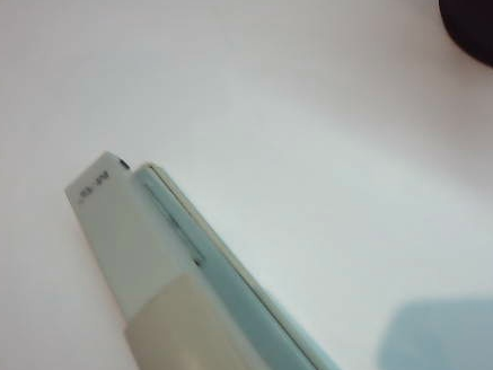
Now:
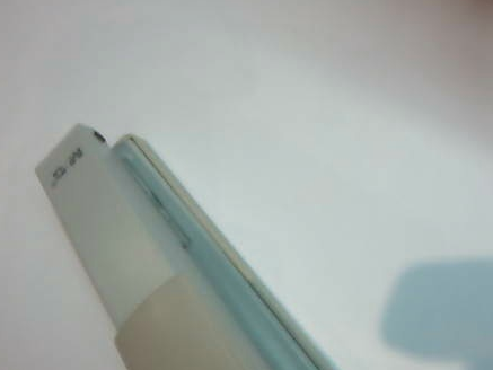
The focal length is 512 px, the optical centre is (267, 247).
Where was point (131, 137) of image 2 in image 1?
[150, 164]
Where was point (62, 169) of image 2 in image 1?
[89, 189]
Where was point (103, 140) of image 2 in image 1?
[127, 167]
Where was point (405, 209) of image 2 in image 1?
[398, 236]
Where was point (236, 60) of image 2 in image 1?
[250, 102]
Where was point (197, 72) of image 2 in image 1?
[215, 111]
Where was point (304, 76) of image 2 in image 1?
[311, 118]
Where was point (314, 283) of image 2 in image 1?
[317, 299]
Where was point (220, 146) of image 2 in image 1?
[234, 176]
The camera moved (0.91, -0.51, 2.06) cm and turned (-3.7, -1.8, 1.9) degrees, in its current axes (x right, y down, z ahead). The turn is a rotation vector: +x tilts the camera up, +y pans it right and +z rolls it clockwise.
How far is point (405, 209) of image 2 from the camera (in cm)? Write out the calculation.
Same point in image 1: (398, 236)
Lens distortion: small
Corrected for the turn = (398, 236) rotated by (3.7, 1.8, -1.9) degrees = (415, 198)
Shift in y = 198 − 209 = -11 px
Pixels from centre = 198 − 247 = -49 px
Depth = (focal length × move down − pixels from centre × move ahead) / shift = (512 × (-0.51) − (-49) × 2.06) / (-11) = (-261.12 − (-100.94)) / (-11) = -160.18 / (-11) = 14.6 cm
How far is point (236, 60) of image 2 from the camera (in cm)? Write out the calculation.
Same point in image 1: (250, 102)
Lens distortion: small
Corrected for the turn = (250, 102) rotated by (3.7, 1.8, -1.9) degrees = (260, 66)
Shift in x = 260 − 236 = 24 px
Pixels from centre = 260 − 267 = -7 px
Depth = (focal length × move right − pixels from centre × move ahead) / shift = (512 × 0.91 − (-7) × 2.06) / 24 = (465.92 − (-14.42)) / 24 = 480.34 / 24 = 20.0 cm
